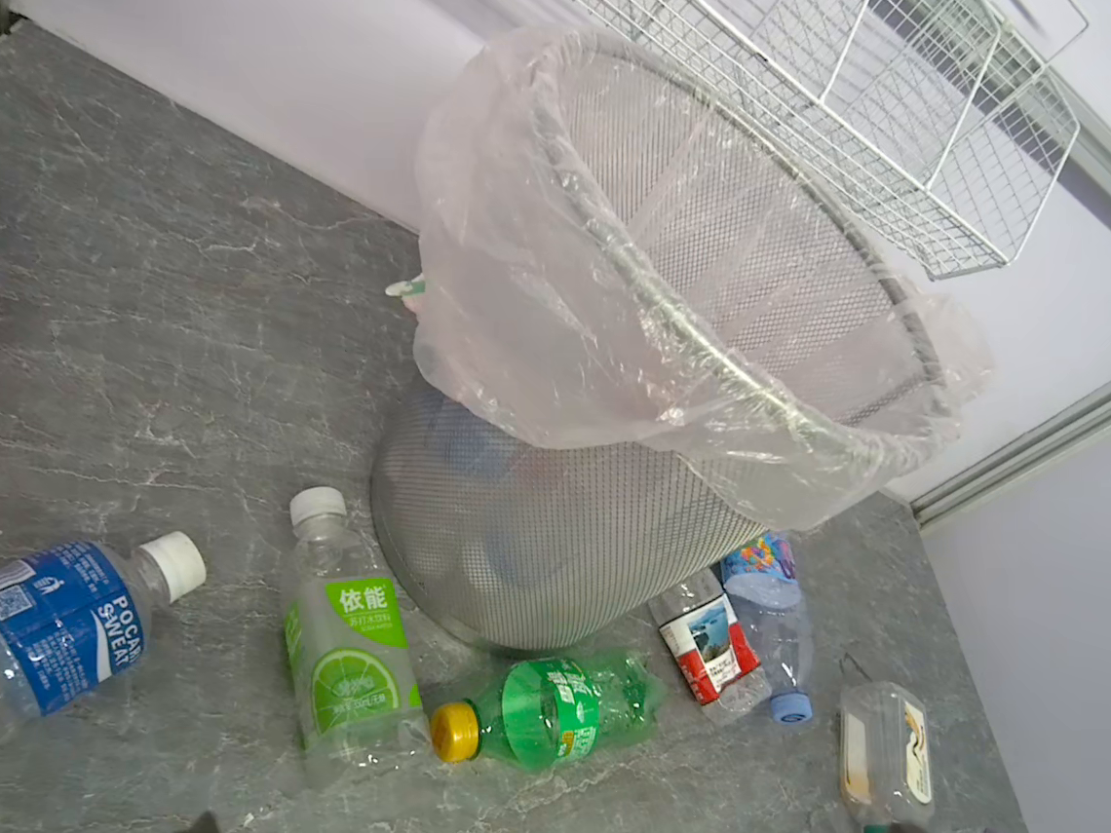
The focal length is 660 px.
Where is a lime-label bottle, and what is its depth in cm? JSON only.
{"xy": [347, 644], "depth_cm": 34.7}
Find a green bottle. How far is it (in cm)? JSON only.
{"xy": [555, 709], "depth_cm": 39.0}
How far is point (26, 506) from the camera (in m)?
0.352
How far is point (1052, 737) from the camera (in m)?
0.738
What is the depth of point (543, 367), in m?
0.261
